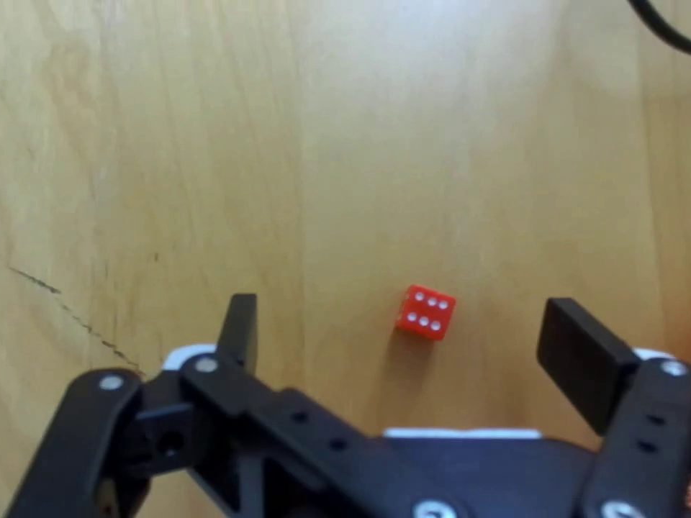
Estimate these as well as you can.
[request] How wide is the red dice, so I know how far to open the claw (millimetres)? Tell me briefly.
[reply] Around 17mm, I'd say.
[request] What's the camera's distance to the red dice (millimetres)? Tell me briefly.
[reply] The camera is 173mm from the red dice.
